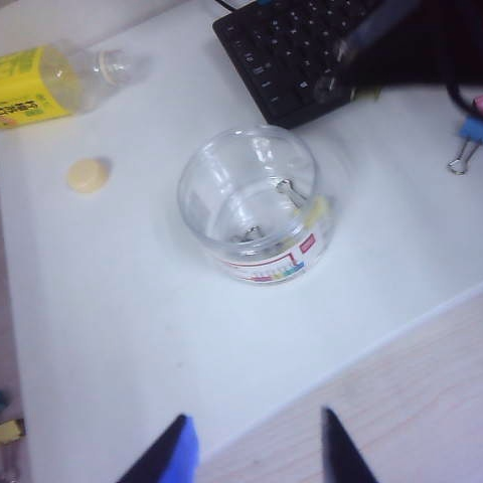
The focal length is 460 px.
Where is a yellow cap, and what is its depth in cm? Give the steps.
Position in the image: (87, 176)
Endpoints: (87, 159), (87, 192)
Apparent span = 192 - 159 = 33 px
True span ≈ 3.1 cm
Depth = focal length · true span / apparent span = 460 · 3.1 / 33 = 43.2 cm
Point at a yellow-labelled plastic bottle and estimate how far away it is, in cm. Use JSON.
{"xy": [35, 85], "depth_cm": 43.2}
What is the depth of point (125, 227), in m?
0.396
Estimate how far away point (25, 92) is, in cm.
43.7
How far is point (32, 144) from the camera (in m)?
0.469
